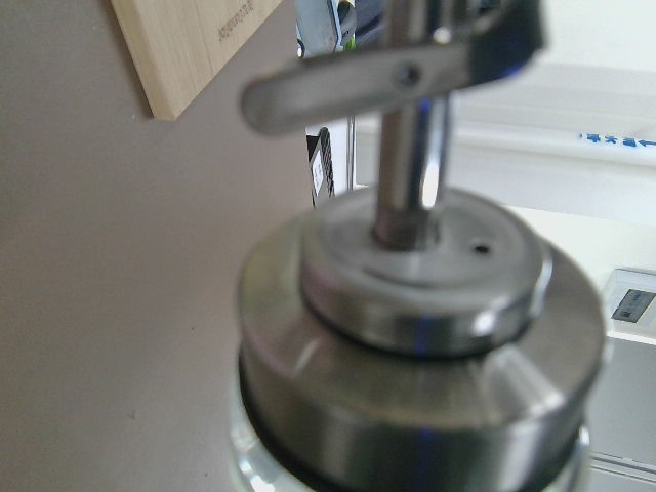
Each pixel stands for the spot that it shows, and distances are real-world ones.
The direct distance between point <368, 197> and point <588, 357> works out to 8 centimetres.
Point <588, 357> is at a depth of 12 centimetres.
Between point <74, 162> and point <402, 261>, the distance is 23 centimetres.
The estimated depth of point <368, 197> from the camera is 15 centimetres.
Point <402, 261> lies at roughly 12 centimetres from the camera.
